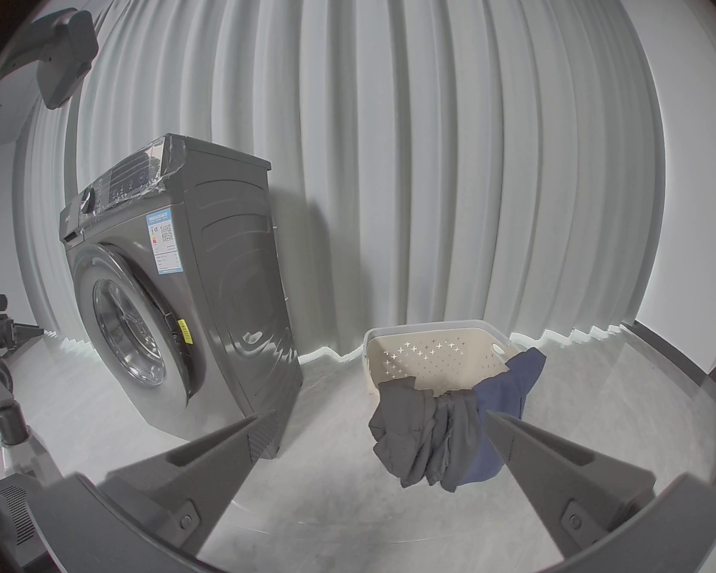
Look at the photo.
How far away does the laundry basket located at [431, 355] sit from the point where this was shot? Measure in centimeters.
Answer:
Depth: 63.2cm.
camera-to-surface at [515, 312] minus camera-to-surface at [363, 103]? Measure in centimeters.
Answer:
About 21.2cm.
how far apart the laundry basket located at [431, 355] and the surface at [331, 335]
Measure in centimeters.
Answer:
That's roughly 52.5cm.
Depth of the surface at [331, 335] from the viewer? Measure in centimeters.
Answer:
It's 102.5cm away.
